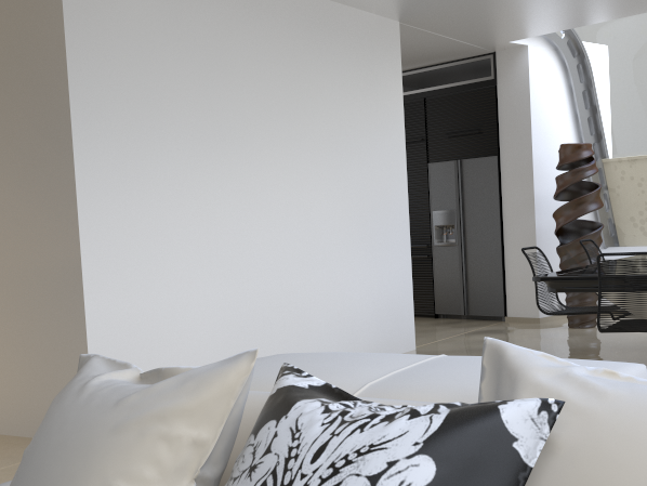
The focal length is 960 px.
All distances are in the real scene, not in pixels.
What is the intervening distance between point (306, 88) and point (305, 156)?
1.69ft

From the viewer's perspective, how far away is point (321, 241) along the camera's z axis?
7.36m

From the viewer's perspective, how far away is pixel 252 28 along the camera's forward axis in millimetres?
6744

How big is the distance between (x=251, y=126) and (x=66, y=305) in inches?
76.6

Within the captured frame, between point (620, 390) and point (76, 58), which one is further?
point (76, 58)

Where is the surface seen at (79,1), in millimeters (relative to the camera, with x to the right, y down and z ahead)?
(-1351, -1335, 5440)

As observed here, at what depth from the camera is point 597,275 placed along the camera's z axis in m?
5.81

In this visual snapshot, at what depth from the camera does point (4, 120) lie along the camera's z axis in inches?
222

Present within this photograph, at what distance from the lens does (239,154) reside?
6.57 m

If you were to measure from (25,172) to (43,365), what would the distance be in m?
1.11

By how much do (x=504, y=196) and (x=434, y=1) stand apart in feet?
10.1

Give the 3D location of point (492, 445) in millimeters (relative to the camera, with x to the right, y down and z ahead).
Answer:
(222, 265, 1240)

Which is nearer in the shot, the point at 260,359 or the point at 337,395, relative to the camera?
the point at 337,395

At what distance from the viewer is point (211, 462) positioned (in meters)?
1.53

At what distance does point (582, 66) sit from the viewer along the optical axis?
1052 cm

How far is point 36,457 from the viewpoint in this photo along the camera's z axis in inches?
64.1

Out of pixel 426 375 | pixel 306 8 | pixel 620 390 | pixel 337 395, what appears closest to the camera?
pixel 620 390

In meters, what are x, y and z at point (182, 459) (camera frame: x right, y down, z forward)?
(-0.22, 0.34, 1.50)

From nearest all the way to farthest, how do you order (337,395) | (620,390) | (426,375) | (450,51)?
1. (620,390)
2. (337,395)
3. (426,375)
4. (450,51)

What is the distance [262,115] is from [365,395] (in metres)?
5.13

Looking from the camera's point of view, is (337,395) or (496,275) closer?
(337,395)

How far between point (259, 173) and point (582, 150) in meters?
3.95

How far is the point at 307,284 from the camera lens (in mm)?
7183
